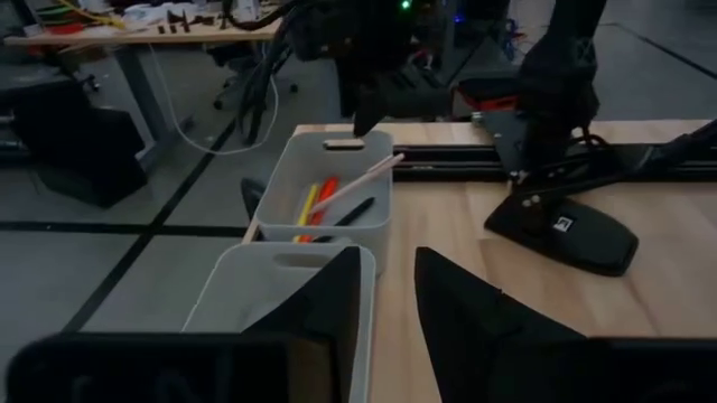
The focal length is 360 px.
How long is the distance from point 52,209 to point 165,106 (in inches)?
34.65

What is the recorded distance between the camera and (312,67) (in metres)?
3.418

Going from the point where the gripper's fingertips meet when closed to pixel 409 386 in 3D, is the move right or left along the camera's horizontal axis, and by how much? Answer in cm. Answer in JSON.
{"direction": "right", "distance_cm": 3.1}

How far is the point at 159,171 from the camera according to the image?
215.4 cm

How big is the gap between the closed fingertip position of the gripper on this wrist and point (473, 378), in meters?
0.046

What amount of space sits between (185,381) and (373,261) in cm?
27.6

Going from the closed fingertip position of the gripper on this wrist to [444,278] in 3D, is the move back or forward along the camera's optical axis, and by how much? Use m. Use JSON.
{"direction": "back", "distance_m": 0.027}

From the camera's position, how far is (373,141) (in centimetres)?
49.2

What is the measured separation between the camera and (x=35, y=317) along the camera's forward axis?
4.541 feet

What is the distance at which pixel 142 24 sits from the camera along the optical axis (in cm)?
174.0

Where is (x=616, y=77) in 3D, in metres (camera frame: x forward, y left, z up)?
(2.857, -2.038, 1.012)

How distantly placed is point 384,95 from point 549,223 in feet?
0.876

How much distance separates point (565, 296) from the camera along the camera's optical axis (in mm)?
362

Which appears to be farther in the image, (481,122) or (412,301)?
(481,122)

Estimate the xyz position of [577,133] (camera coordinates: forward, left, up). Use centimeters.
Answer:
(46.2, -27.8, 9.1)

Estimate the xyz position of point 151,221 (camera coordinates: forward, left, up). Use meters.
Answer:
(1.800, 1.043, -0.082)

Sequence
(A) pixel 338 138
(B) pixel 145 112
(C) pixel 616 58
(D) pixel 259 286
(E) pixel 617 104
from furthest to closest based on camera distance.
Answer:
(C) pixel 616 58
(E) pixel 617 104
(B) pixel 145 112
(A) pixel 338 138
(D) pixel 259 286

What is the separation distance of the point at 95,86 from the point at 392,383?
3819mm

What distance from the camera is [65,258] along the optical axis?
1.625 m

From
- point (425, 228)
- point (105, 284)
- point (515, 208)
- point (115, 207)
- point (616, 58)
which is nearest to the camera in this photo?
point (515, 208)

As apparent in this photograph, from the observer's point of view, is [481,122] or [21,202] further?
[21,202]

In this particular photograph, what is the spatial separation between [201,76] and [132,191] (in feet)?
5.869

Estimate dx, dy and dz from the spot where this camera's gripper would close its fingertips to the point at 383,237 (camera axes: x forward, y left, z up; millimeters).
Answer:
(249, -12, -14)

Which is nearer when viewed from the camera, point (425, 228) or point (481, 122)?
point (425, 228)

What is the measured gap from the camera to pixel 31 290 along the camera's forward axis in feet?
4.886

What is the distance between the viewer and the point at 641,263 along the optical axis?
388 mm

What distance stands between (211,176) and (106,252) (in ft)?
2.157
